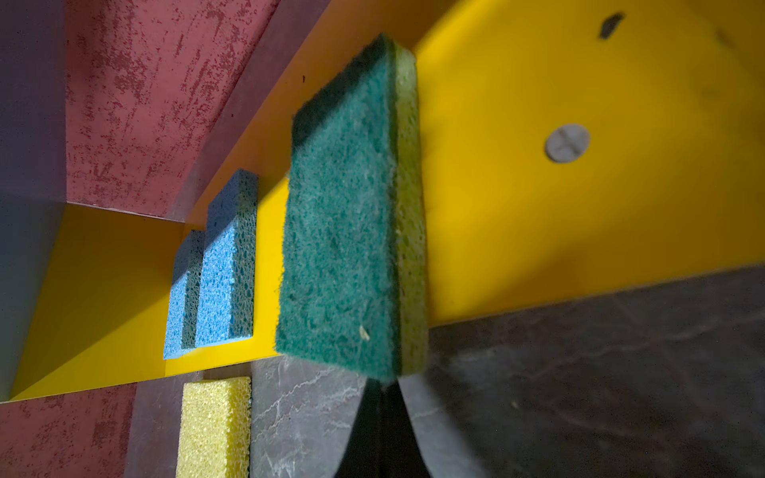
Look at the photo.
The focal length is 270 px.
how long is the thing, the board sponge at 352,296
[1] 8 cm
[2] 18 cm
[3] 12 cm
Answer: [3] 12 cm
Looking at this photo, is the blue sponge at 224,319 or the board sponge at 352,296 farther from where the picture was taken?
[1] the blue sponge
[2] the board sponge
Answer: [1] the blue sponge
